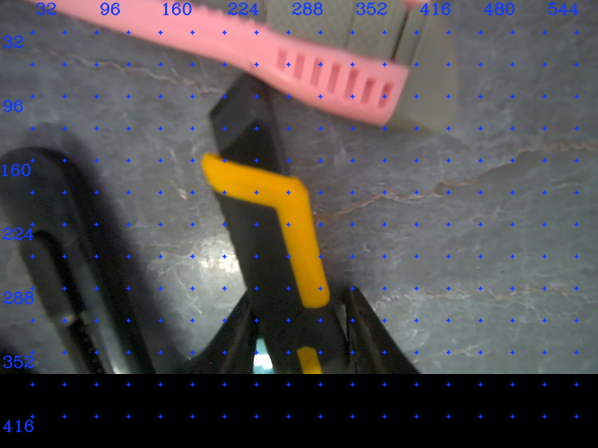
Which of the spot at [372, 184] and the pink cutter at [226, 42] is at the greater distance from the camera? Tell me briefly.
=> My answer is the spot at [372, 184].
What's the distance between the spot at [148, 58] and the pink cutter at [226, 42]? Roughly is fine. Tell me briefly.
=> That's roughly 30 millimetres.
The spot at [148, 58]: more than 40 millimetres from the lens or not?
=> yes
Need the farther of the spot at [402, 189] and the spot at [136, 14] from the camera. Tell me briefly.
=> Farther: the spot at [402, 189]
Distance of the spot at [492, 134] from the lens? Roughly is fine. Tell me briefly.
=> I'd say 73 millimetres.
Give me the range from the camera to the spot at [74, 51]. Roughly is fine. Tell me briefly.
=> 67 millimetres.
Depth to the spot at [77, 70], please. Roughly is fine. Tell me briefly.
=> The camera is 68 millimetres from the spot at [77, 70].
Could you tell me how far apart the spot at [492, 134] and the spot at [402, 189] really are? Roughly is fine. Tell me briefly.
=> The distance is about 34 millimetres.
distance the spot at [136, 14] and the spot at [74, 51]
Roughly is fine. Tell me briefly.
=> About 30 millimetres, straight-line.
